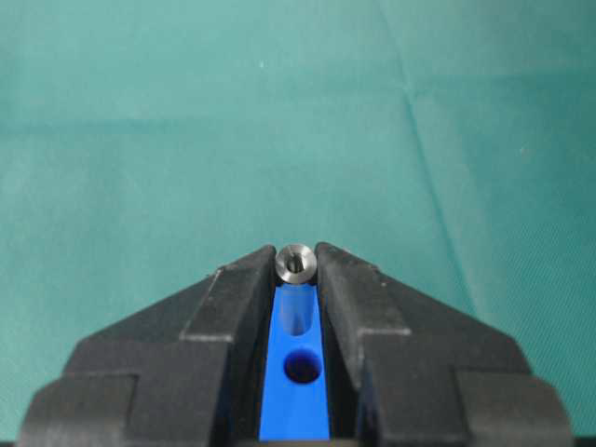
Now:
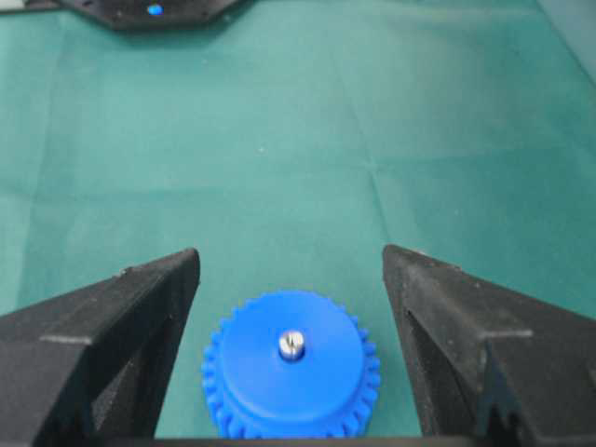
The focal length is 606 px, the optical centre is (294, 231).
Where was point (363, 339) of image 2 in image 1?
hidden
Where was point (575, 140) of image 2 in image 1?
out of view
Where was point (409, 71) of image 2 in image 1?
out of view
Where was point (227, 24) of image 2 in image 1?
out of view
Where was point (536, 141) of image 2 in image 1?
out of view
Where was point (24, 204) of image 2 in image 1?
out of view
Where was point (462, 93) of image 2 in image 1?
out of view
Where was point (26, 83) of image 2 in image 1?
out of view
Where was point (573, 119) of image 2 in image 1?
out of view
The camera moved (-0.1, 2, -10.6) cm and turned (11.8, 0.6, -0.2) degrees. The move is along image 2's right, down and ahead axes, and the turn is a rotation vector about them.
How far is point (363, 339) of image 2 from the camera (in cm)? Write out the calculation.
In image 1: hidden, so can't triangulate
Depth ~ 31.0 cm
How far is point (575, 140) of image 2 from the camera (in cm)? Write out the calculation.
In image 1: out of view, so can't triangulate
Depth ~ 45.8 cm
